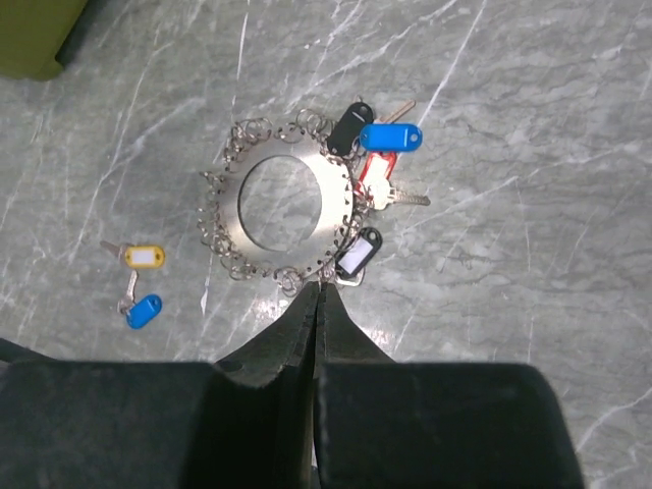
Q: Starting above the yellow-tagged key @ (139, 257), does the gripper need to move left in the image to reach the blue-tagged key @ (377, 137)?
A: no
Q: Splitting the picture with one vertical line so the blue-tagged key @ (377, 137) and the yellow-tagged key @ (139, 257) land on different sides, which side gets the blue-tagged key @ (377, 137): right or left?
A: right
